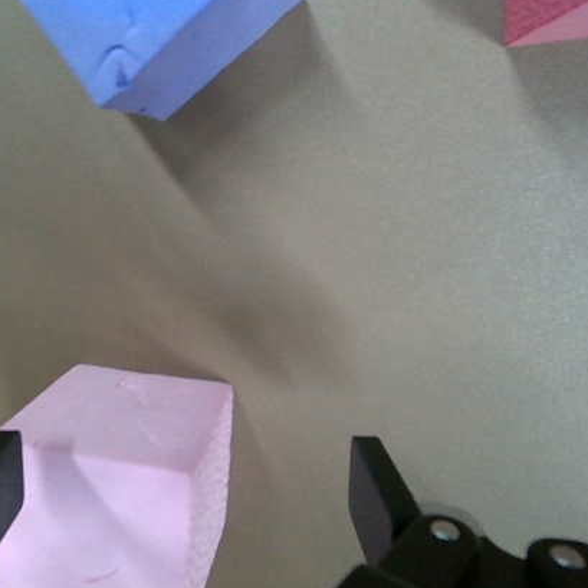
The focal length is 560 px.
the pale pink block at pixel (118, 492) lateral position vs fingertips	0.019 m left.
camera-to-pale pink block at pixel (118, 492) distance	0.154 m.
